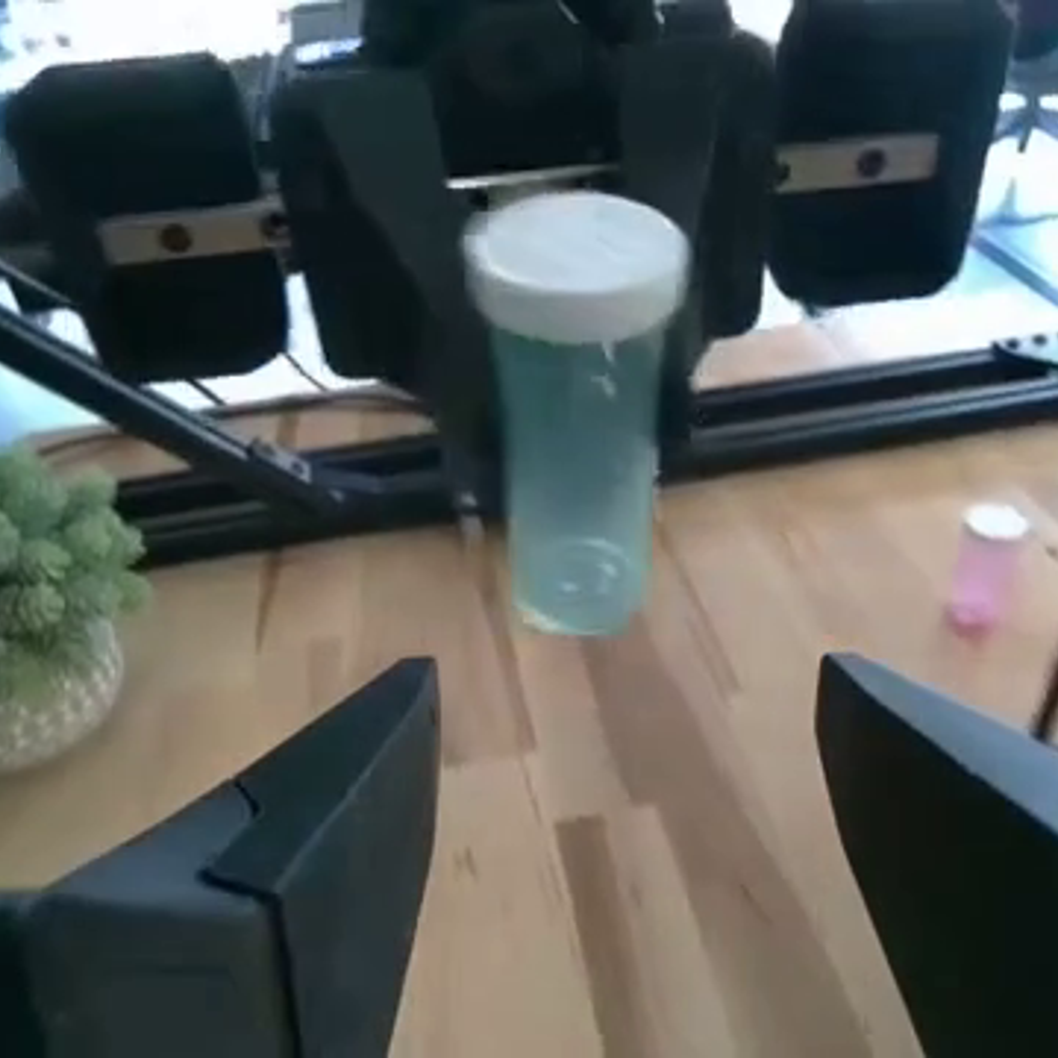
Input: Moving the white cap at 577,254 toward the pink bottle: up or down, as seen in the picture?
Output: down
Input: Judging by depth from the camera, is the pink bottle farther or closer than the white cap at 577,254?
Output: farther
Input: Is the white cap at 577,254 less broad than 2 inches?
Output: Yes
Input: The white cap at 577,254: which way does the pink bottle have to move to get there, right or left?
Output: left
